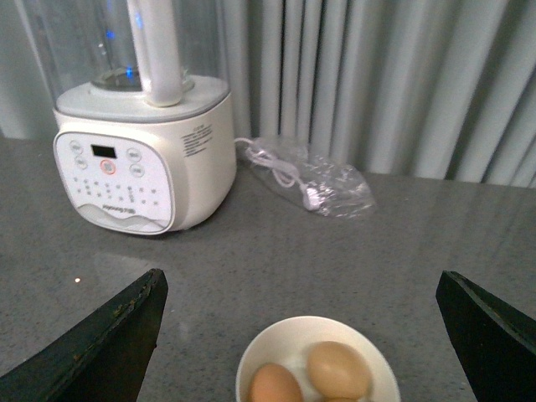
sideways move needed to align with the white appliance at (x=168, y=163)? Tell me briefly. Something like 11.9cm to the left.
sideways move needed to align with the egg at (x=337, y=370)? Tell me briefly. Something like 4.6cm to the right.
The distance from the gripper fingertips to the white bowl at (x=283, y=343) is what? Tell me briefly. Around 21.1cm, I'd say.
would 20cm of forward travel leave the gripper short of the white appliance at (x=168, y=163)
(yes/no) Yes
